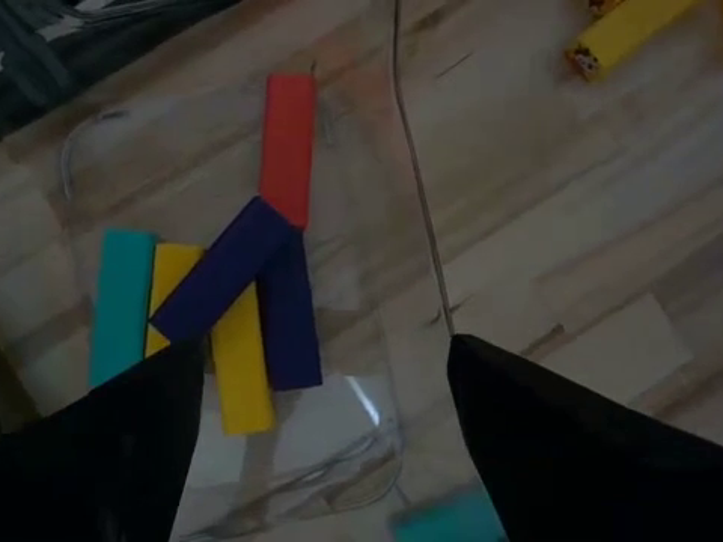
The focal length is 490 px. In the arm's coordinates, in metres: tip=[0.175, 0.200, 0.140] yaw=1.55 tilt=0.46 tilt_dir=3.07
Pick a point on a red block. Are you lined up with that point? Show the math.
Red block: pixel (292, 89)
Where the gripper would land: (307, 344)
Gap right in the image ~ -0.008 m
Gap up in the image ~ 0.125 m
Image right, in the arm's axes = (cos(yaw), sin(yaw)) = (cos(1.55), sin(1.55)) = (0.021, 1.000)
Image up, in the arm's axes = (-sin(yaw), cos(yaw)) = (-1.000, 0.021)
Move = gap right * image right + gap up * image up = -0.008 * (0.021, 1.000) + 0.125 * (-1.000, 0.021) = (-0.125, -0.005) m
Goal = tip + move = (0.175, 0.200) + (-0.125, -0.005) = (0.050, 0.195) m
Distance to move = sqrt((-0.125)**2 + (-0.005)**2) = 0.125 m
Lined up (within 0.02 m)? 0.125 >= 0.02, so no
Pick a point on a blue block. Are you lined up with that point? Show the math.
Blue block: pixel (199, 301)
Where the gripper would land: (307, 344)
Gap right in the image ~ -0.049 m
Gap up in the image ~ 0.020 m
Image right, in the arm's axes = (cos(yaw), sin(yaw)) = (cos(1.55), sin(1.55)) = (0.021, 1.000)
Image up, in the arm's axes = (-sin(yaw), cos(yaw)) = (-1.000, 0.021)
Move = gap right * image right + gap up * image up = -0.049 * (0.021, 1.000) + 0.020 * (-1.000, 0.021) = (-0.021, -0.049) m
Goal = tip + move = (0.175, 0.200) + (-0.021, -0.049) = (0.154, 0.151) m
Distance to move = sqrt((-0.021)**2 + (-0.049)**2) = 0.053 m
Lined up (within 0.02 m)? 0.053 >= 0.02, so no
